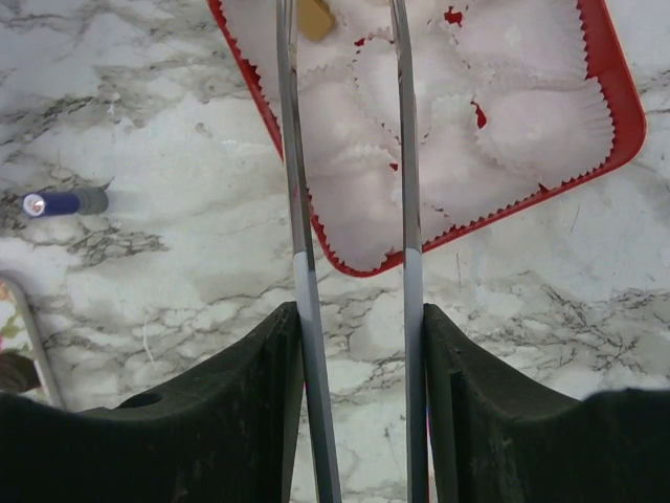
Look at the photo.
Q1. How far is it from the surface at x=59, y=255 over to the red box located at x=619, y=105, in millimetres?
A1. about 368 millimeters

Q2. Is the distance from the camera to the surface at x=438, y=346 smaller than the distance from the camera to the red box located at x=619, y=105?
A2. yep

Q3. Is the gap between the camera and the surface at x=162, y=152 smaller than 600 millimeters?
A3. yep

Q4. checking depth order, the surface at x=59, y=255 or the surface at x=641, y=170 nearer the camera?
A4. the surface at x=641, y=170

